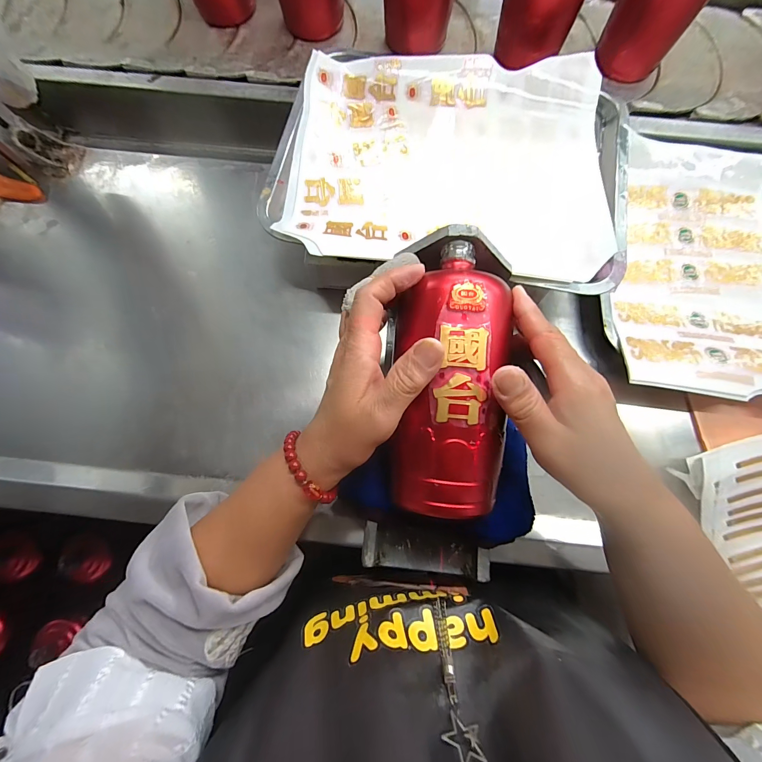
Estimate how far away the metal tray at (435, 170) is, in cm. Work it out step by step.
Edge pixels: (268, 170), (628, 180)
Physical size ≈ 38.6 cm
Size in pixels = √((628 - 268)² + (180 - 170)²) = 360 px
Focal length ≈ 340 px
Distance = focal length · physical size / size in pixels = 340 · 38.6 / 360 = 36.5 cm
